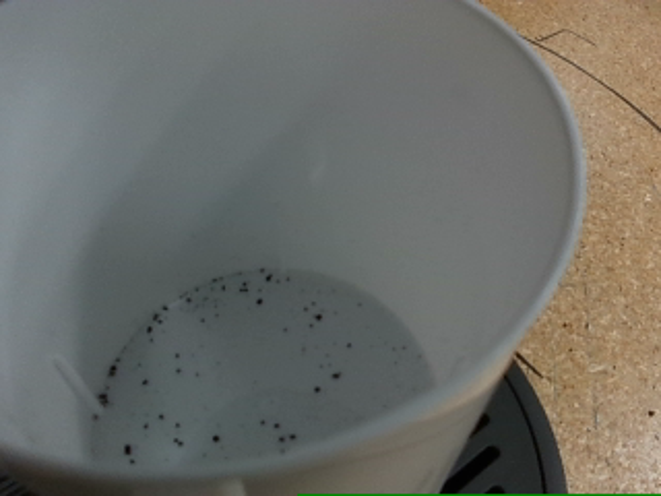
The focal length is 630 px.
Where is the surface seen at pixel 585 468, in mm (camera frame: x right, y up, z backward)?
(64, -58, -166)

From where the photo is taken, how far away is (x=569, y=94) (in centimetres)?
28.0

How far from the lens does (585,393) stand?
0.181 meters

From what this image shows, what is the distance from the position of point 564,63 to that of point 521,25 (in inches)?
1.33

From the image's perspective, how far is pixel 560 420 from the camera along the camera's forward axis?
0.175m

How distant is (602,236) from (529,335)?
2.20 inches

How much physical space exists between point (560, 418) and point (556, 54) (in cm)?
19.0

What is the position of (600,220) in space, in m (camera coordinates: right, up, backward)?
(0.093, 0.010, -0.228)

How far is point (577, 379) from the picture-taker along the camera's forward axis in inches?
7.23

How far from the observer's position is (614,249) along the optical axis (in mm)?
219

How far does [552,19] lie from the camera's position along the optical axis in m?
0.321

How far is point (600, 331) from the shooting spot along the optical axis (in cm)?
19.6

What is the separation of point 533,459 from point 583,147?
15.7cm

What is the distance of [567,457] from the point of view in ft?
0.550

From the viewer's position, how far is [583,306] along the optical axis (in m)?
0.201

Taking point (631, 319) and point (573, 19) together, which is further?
point (573, 19)

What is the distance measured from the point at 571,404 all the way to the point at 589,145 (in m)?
0.121

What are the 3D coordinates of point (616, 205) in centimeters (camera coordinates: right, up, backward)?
(10.1, 1.5, -23.4)

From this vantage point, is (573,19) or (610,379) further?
(573,19)

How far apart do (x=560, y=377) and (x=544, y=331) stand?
0.016 metres
